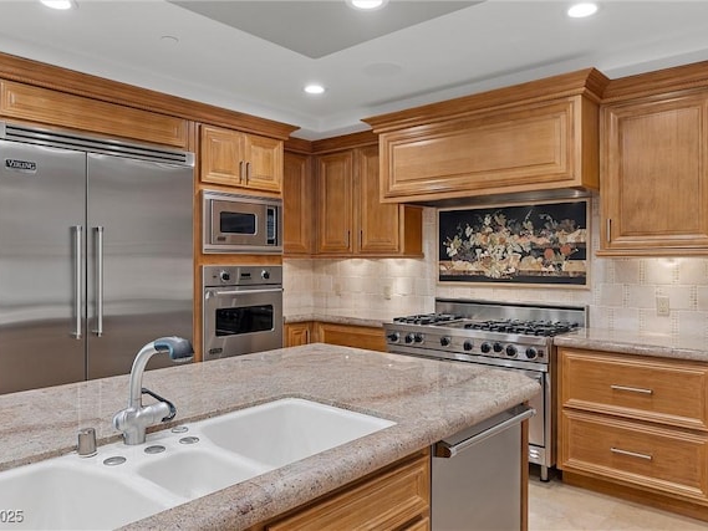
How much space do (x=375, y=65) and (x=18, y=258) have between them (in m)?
2.36

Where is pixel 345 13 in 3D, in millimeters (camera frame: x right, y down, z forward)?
(-38, -1090, 2391)

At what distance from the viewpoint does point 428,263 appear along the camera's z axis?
4.68 meters

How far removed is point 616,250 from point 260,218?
2.51m

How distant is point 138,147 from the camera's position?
3.52 metres

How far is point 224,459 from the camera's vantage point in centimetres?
135

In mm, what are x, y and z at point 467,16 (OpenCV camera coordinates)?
(571, -1256, 2800)

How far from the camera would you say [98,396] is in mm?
1787

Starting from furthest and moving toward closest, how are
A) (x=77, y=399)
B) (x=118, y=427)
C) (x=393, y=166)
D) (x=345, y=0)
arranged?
(x=393, y=166), (x=345, y=0), (x=77, y=399), (x=118, y=427)

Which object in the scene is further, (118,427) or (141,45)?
(141,45)

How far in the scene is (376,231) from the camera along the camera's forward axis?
15.5 ft

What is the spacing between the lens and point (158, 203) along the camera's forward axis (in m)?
3.62

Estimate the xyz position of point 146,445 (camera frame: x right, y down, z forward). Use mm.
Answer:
(-519, 451, 1382)

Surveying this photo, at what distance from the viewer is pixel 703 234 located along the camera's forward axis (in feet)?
10.2

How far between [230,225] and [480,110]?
6.32 ft

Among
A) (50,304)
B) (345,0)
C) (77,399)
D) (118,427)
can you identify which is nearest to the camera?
(118,427)

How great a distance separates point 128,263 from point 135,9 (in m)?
1.47

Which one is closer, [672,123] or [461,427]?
[461,427]

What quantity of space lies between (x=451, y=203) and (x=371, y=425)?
297cm

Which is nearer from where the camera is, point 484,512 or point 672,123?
point 484,512

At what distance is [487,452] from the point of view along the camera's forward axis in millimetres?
1793

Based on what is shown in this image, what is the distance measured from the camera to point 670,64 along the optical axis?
316 centimetres

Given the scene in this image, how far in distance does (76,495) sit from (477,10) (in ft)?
8.60
